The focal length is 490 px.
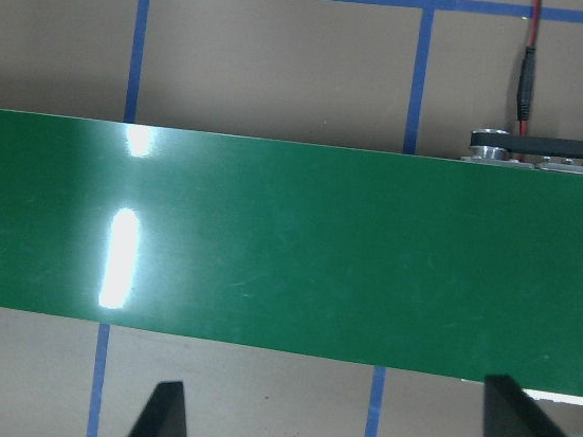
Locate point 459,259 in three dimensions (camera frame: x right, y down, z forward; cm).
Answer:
(11.5, 2.8, 33.5)

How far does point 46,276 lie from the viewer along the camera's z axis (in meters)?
0.36

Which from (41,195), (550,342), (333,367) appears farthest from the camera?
(333,367)

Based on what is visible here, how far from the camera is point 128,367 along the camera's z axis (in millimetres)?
433

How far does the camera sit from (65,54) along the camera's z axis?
42.7 centimetres

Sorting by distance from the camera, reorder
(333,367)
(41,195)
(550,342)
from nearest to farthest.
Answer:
(550,342), (41,195), (333,367)

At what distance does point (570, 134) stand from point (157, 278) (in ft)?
1.11

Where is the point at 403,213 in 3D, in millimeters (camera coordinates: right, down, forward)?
(77, -4, 337)

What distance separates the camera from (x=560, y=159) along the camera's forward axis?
1.111 ft

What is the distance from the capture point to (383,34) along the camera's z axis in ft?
1.30

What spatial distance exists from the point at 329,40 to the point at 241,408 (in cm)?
32.0

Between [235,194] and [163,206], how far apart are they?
5.4 cm

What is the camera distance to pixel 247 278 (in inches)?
13.79

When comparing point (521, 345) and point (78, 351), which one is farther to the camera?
point (78, 351)

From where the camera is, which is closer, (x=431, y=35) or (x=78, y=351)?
(x=431, y=35)

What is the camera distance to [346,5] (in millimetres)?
400

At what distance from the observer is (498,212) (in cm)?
33.1

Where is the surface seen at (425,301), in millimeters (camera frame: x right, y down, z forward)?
(93, 57, 338)

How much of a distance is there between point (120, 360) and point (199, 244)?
6.18 inches

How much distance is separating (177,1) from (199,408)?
351 millimetres

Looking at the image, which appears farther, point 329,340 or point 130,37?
point 130,37

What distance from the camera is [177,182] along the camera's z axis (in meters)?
0.35

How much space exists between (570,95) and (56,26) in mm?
436
